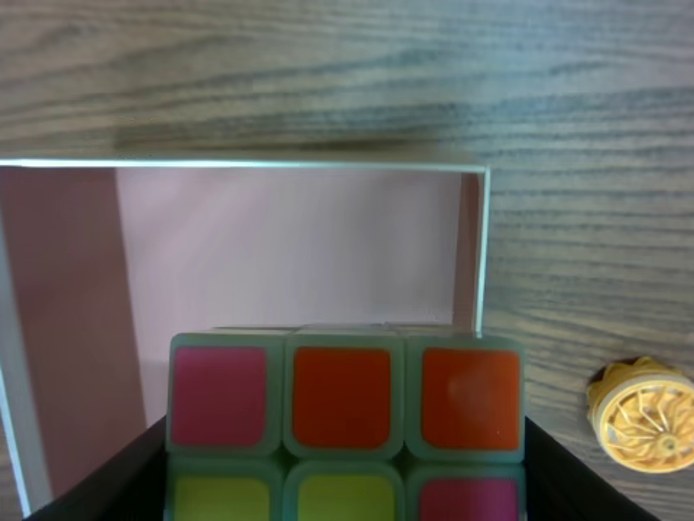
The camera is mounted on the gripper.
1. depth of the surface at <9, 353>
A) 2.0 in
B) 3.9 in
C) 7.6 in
C) 7.6 in
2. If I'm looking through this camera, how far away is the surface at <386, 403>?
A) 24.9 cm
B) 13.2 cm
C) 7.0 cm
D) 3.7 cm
C) 7.0 cm
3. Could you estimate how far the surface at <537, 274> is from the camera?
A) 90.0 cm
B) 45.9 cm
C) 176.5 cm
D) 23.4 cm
D) 23.4 cm
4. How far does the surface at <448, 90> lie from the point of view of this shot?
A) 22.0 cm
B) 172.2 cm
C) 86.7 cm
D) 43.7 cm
A) 22.0 cm
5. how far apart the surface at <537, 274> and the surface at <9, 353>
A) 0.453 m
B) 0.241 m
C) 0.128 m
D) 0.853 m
B) 0.241 m
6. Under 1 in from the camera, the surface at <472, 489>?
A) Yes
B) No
B) No
